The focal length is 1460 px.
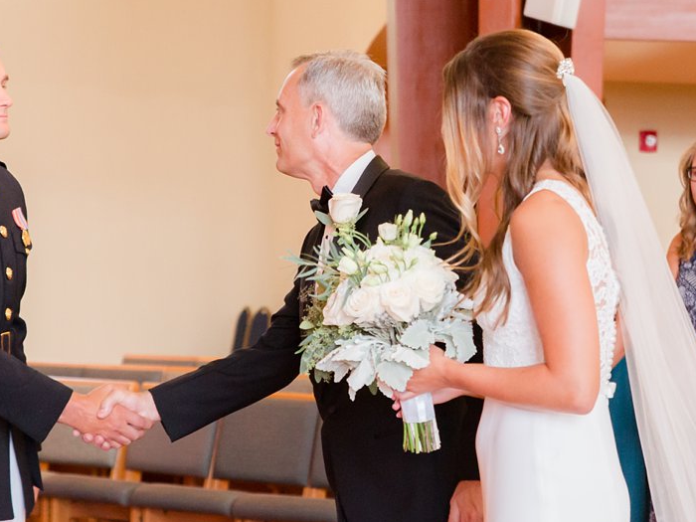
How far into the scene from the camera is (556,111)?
9.44ft

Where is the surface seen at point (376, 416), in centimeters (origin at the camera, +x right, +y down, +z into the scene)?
(6, 34, 320)

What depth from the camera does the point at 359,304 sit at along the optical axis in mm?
2719

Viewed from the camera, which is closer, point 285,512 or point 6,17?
point 285,512

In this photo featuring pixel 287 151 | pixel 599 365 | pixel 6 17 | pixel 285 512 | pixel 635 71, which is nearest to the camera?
pixel 599 365

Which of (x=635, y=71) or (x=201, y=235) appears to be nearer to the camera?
(x=635, y=71)

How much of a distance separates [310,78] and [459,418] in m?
0.83

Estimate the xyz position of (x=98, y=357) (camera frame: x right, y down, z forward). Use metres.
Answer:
(-2.31, 0.89, 13.70)

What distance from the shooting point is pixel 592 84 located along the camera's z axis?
6.67 metres

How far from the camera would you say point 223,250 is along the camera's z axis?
1412 cm

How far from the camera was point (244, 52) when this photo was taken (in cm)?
1414

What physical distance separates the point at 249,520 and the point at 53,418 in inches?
121

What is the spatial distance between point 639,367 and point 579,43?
156 inches

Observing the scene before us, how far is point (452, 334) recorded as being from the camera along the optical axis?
281cm

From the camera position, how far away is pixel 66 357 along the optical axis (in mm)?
13603

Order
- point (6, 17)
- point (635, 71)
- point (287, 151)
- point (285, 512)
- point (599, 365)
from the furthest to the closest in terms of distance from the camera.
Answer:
point (6, 17) > point (635, 71) > point (285, 512) > point (287, 151) > point (599, 365)

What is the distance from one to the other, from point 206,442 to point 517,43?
4485 mm

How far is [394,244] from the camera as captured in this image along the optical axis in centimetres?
279

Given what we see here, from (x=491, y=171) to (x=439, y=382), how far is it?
44 centimetres

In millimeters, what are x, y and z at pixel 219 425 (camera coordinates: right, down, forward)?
(-615, 785, 7038)

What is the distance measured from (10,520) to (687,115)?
698 centimetres

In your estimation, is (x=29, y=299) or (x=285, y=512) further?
(x=29, y=299)

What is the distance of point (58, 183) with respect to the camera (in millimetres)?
13707
